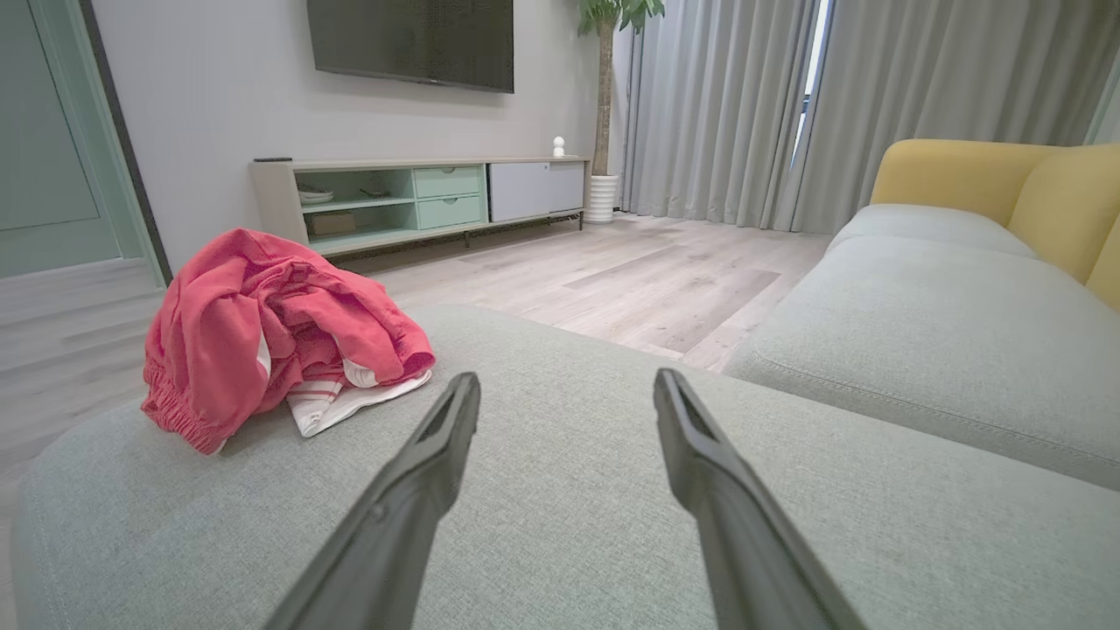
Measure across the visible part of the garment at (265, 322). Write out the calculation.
Real size ≈ 13.4 cm
Endpoints: (232, 230), (290, 389)
Size in the image = √((290 - 232)² + (389 - 230)²) = 169 px
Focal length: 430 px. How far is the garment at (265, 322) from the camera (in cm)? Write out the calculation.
Depth = focal length × real size / size in the image = 430 × 13.4 / 169 = 34.1 cm
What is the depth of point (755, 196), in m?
3.318
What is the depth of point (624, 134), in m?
3.777
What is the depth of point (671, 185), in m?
3.675
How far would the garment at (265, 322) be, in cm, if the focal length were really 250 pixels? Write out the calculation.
Depth = focal length × real size / size in the image = 250 × 13.4 / 169 = 19.8 cm
